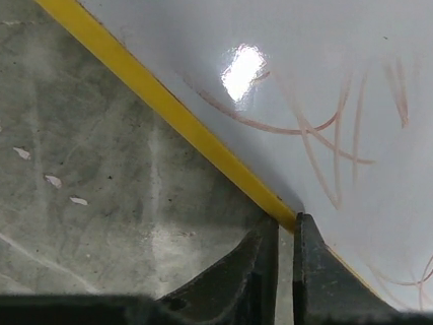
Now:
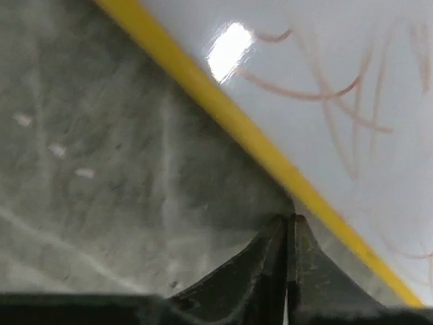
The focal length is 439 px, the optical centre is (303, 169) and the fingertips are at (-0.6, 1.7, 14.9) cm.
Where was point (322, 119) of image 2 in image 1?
[303, 152]
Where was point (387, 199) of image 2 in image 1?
[372, 230]
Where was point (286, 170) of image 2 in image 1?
[270, 199]
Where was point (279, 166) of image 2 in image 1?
[263, 195]
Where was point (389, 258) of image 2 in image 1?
[377, 284]
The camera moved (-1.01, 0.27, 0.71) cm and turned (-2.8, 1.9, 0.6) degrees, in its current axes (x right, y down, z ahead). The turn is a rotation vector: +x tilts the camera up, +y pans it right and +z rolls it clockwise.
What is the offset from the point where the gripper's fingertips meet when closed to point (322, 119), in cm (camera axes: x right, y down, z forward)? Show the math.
Same point in image 1: (303, 152)
Lens distortion: small
Without the rotation = (303, 152) rotated by (2.8, -1.9, -0.6) degrees = (288, 131)
Shift in x = 288 - 322 = -34 px
Pixels from centre = 288 - 303 = -15 px
Depth = (focal length * move right - pixels from centre * move ahead) / shift = (439 * (-1.01) - (-15) * 0.71) / (-34) = (-443.39 - (-10.65)) / (-34) = -432.74 / (-34) = 12.7 cm
Right of the camera = (x - centre x) * depth / focal length = (322 - 303) * 12.7 / 439 = 0.5 cm
Down from the camera = (y - centre y) * depth / focal length = (119 - 169) * 12.7 / 439 = -1.4 cm
From the fingertips = (right, down, depth) - fingertips = (0.5, -1.4, 12.7) - (-0.6, 1.7, 14.9) = (1.1, -3.1, -2.2) cm
Between the fingers? no
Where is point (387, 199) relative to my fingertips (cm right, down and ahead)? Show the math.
Same point in image 1: (372, 230)
Lens distortion: small
Without the rotation = (372, 230) rotated by (2.8, -1.9, -0.6) degrees = (357, 207)
Shift in x = 357 - 387 = -30 px
Pixels from centre = 357 - 303 = 54 px
Depth = (focal length * move right - pixels from centre * move ahead) / shift = (439 * (-1.01) - 54 * 0.71) / (-30) = (-443.39 - 38.34) / (-30) = -481.73 / (-30) = 16.1 cm
Right of the camera = (x - centre x) * depth / focal length = (387 - 303) * 16.1 / 439 = 3.1 cm
Down from the camera = (y - centre y) * depth / focal length = (199 - 169) * 16.1 / 439 = 1.1 cm
From the fingertips = (right, down, depth) - fingertips = (3.1, 1.1, 16.1) - (-0.6, 1.7, 14.9) = (3.7, -0.6, 1.2) cm
Between the fingers? maybe
